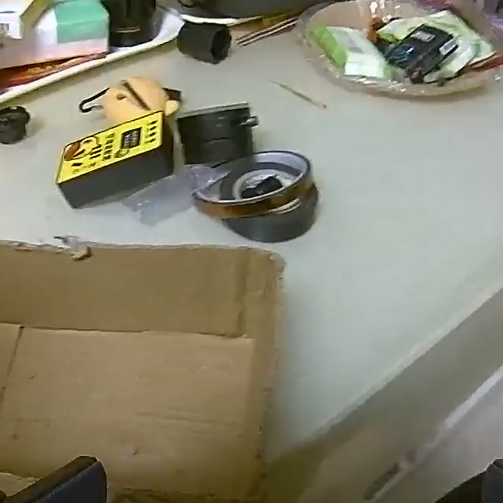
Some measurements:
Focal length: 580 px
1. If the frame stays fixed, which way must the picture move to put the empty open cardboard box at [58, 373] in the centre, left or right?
Right
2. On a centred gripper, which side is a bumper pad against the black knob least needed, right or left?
Right
